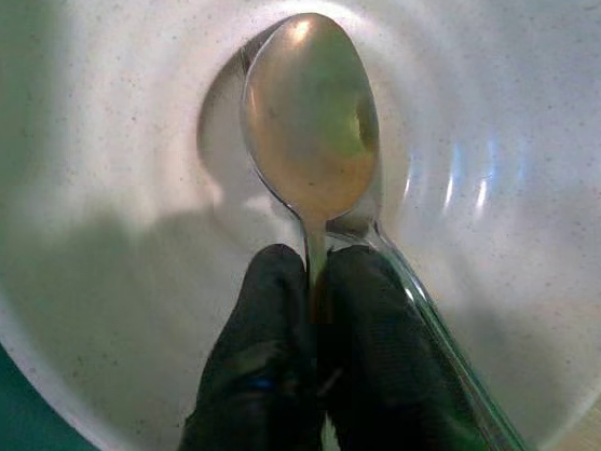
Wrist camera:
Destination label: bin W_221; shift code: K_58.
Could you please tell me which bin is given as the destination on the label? The destination bin is W_221.
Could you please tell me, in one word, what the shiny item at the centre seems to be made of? Metal
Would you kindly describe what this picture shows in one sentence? Two black gripper fingers are holding a spoon over another metal utensil in a pale, speckled round dish.
How far does pixel (445, 270) lie from the point of view of this shot? Reply in plain English. About 13.9cm from the camera.
What's the distance from my viewpoint to pixel (24, 58)? Reply in plain English. 8.2cm, roughly.
what depth is pixel (494, 92) at
Reply in plain English. 13.5cm or so.
Check if pixel (15, 110) is closer to camera than the spoon seen at (311, 119). Reply YES or NO. YES.
